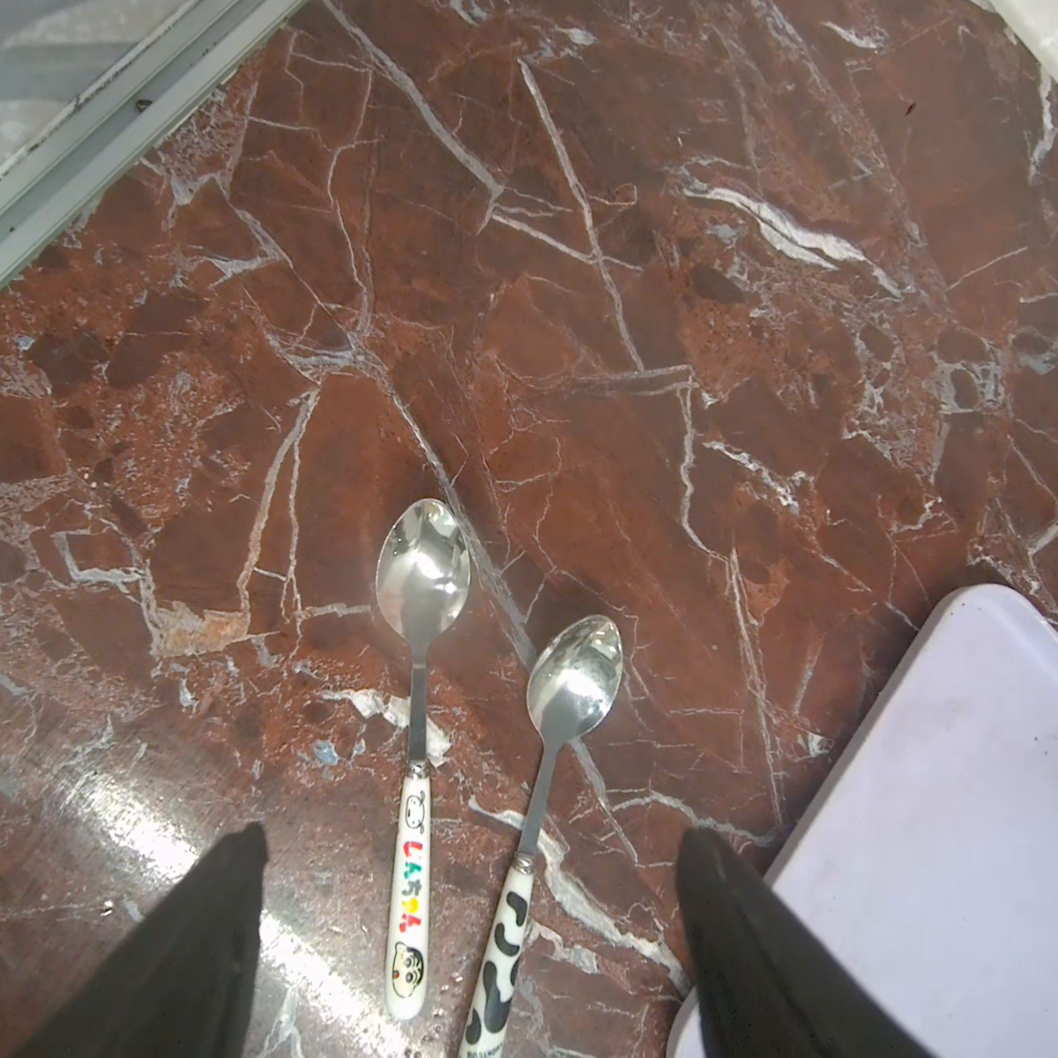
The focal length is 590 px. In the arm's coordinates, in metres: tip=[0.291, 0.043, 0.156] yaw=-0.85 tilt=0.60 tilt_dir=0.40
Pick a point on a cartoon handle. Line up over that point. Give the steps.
Cartoon handle: pixel (412, 891)
Spot straight below the gripper: (392, 699)
Offset right in the picture: about 0.007 m
Offset up in the picture: about -0.065 m
Picture right, in the arm's axes = (cos(yaw), sin(yaw)) = (cos(-0.85), sin(-0.85)) = (0.660, -0.751)
Picture up, in the arm's axes = (-sin(yaw), cos(yaw)) = (0.751, 0.660)
Move = offset right * picture right + offset up * picture up = 0.007 * (0.660, -0.751) + (-0.065) * (0.751, 0.660) = (-0.044, -0.048) m
Target = tip + move = (0.291, 0.043) + (-0.044, -0.048) = (0.247, -0.005) m
Distance to move = sqrt((-0.044)^2 + (-0.048)^2) = 0.065 m
Lined up already (within 0.02 m)? 0.065 >= 0.02, so no
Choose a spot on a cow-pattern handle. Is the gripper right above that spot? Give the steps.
Cow-pattern handle: pixel (502, 953)
Spot straight below the gripper: (392, 699)
Offset right in the picture: about 0.041 m
Offset up in the picture: about -0.089 m
Picture right, in the arm's axes = (cos(yaw), sin(yaw)) = (cos(-0.85), sin(-0.85)) = (0.660, -0.751)
Picture up, in the arm's axes = (-sin(yaw), cos(yaw)) = (0.751, 0.660)
Move = offset right * picture right + offset up * picture up = 0.041 * (0.660, -0.751) + (-0.089) * (0.751, 0.660) = (-0.040, -0.090) m
Target = tip + move = (0.291, 0.043) + (-0.040, -0.090) = (0.251, -0.047) m
Distance to move = sqrt((-0.040)^2 + (-0.090)^2) = 0.098 m
Lined up (within 0.02 m)? 0.098 >= 0.02, so no
